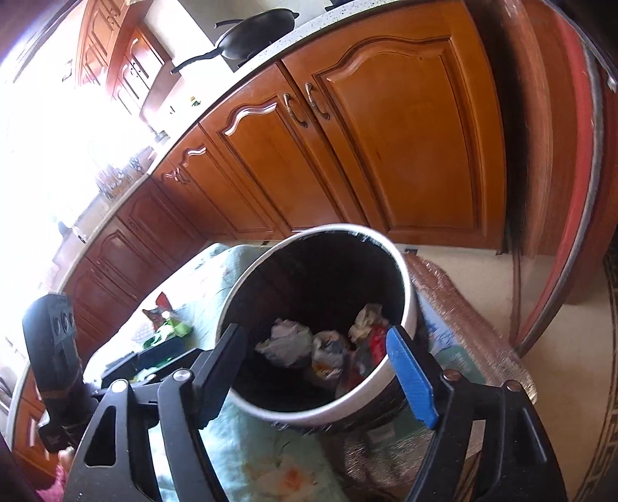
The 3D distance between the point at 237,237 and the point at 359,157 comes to 96.8 cm.
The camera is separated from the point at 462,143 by 40.8 cm.
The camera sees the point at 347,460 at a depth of 30.0 cm.
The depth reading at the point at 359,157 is 58.9 cm.
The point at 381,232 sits 79.0 cm from the camera.
